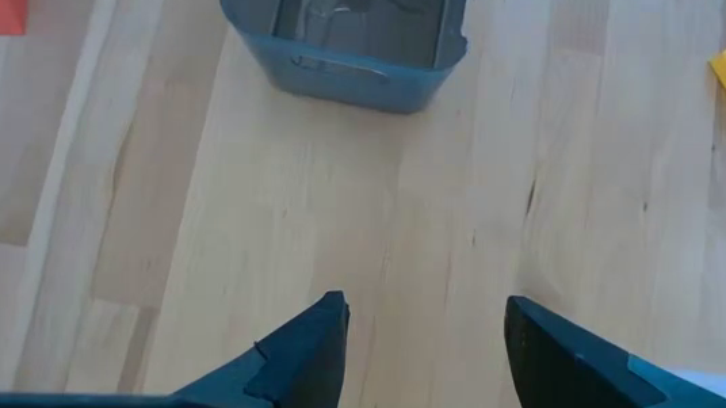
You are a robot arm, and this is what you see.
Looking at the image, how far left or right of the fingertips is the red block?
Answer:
It's 0.272 m left.
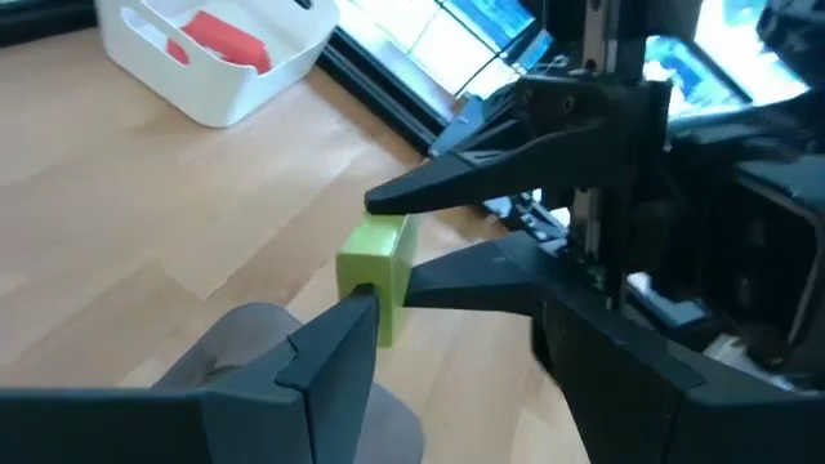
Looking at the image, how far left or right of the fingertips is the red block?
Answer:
It's 0.173 m left.
